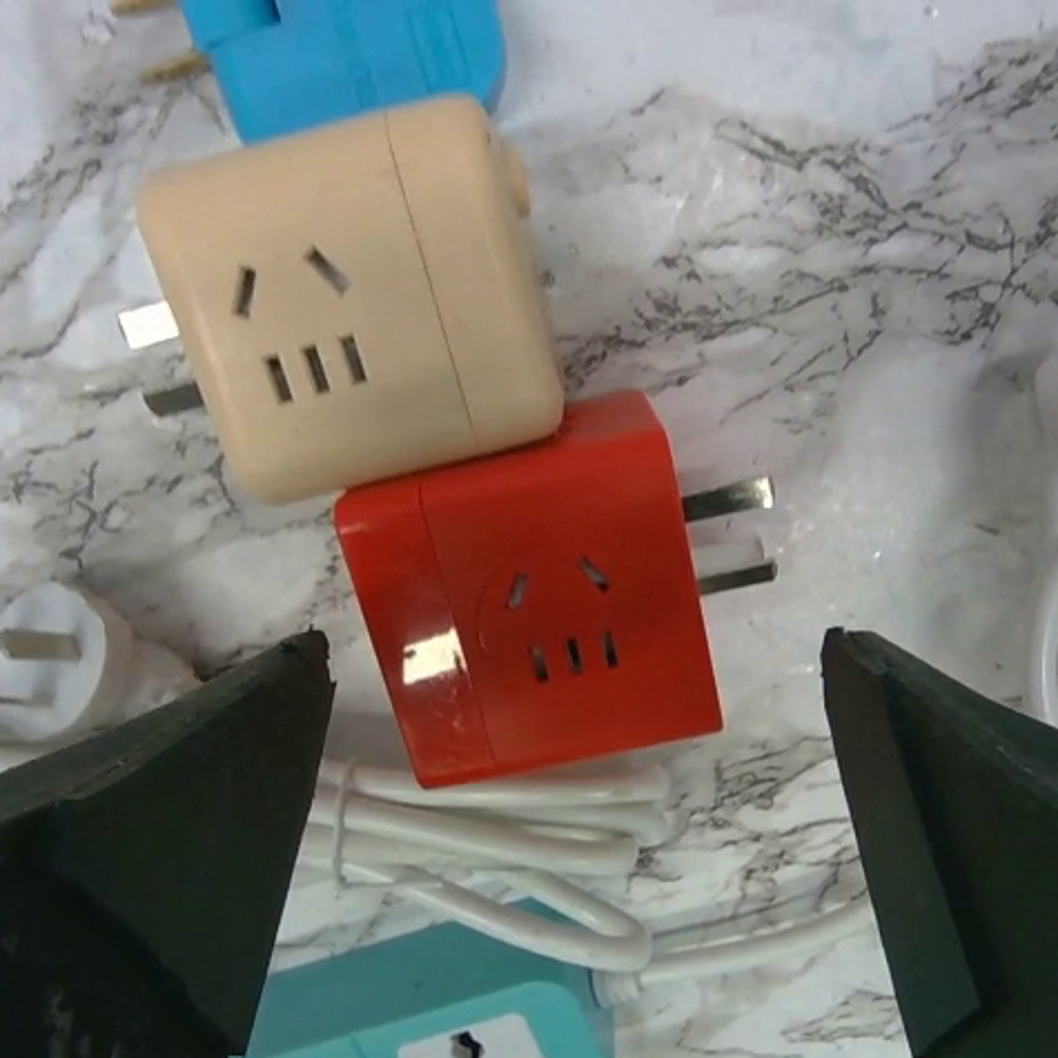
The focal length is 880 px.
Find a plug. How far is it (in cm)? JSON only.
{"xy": [529, 589], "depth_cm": 15.1}
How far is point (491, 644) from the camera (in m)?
0.154
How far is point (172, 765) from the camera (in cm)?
9.6
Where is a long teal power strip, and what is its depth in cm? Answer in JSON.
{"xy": [444, 996], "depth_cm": 21.8}
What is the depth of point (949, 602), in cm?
22.1
